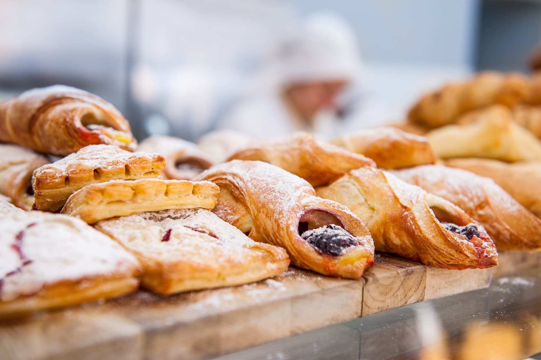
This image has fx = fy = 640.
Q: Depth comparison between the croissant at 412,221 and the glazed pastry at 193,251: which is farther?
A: croissant
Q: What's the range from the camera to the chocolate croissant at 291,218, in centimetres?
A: 33.9
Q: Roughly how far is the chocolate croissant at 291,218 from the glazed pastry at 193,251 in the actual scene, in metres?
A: 0.058
